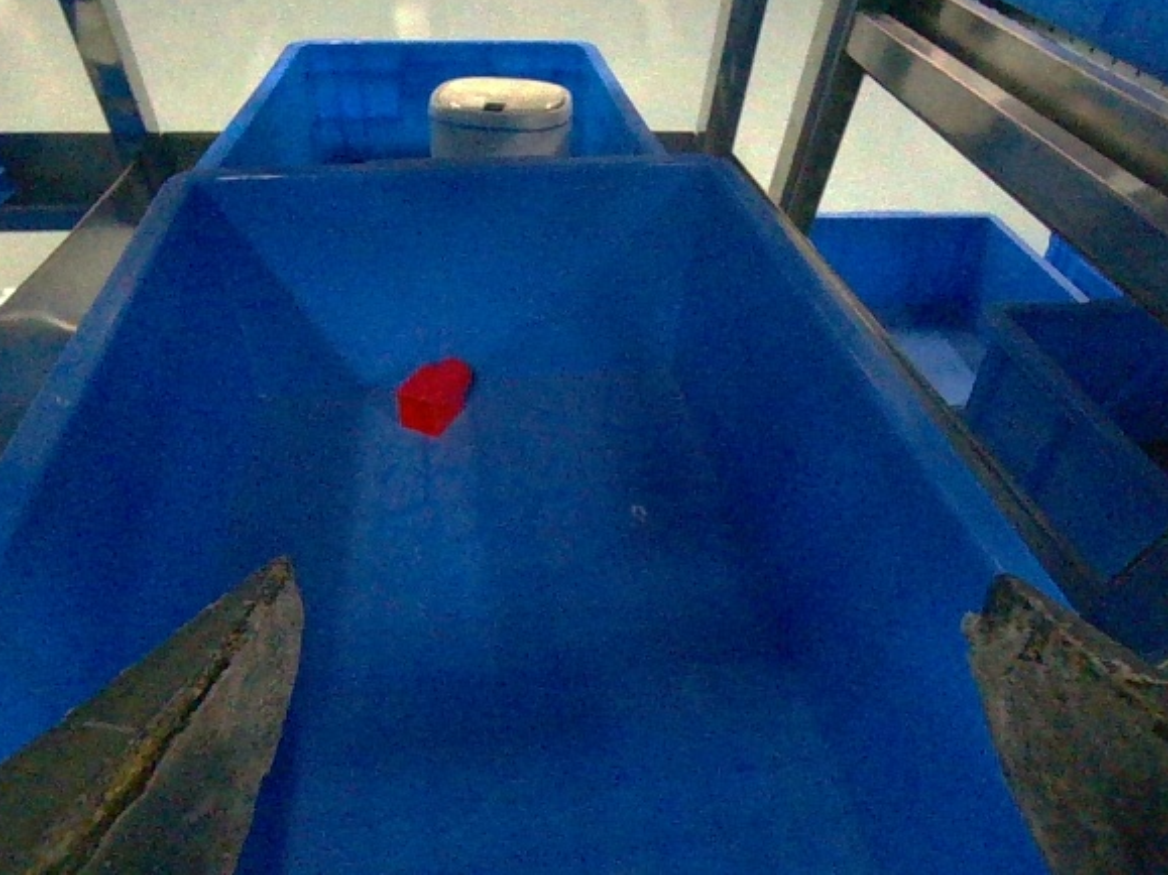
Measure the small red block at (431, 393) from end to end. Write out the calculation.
Actual size ~ 4.5 cm
Opposite edges: (402, 383), (463, 404)
Apparent size = sqrt((463 - 402)**2 + (404 - 383)**2) = 65 px
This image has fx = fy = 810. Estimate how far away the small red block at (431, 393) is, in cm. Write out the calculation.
Distance from the camera = focal length * actual size / apparent size = 810 * 4.5 / 65 = 56.1 cm
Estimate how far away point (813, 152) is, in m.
0.954
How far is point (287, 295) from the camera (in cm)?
54.7
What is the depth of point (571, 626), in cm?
44.8
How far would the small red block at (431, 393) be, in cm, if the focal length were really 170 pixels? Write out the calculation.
Distance from the camera = focal length * actual size / apparent size = 170 * 4.5 / 65 = 11.8 cm
